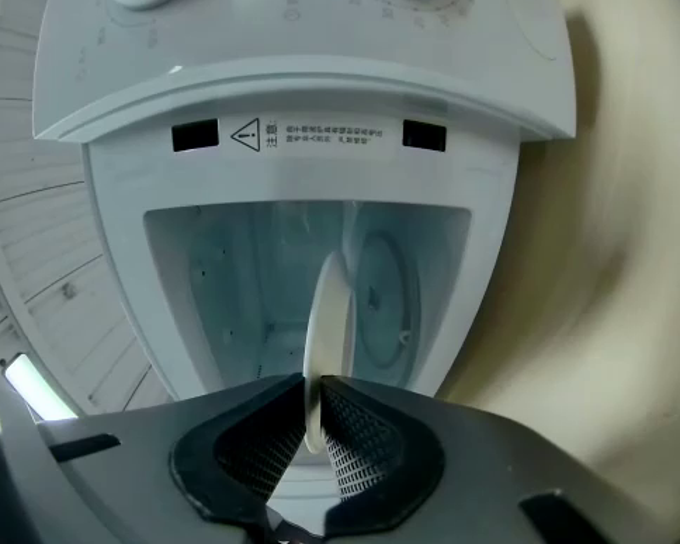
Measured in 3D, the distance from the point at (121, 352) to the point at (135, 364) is 0.29 m.
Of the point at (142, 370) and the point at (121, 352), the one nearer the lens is the point at (121, 352).
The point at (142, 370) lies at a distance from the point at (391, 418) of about 3.40 m.
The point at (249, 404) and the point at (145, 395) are 3.44 m apart.
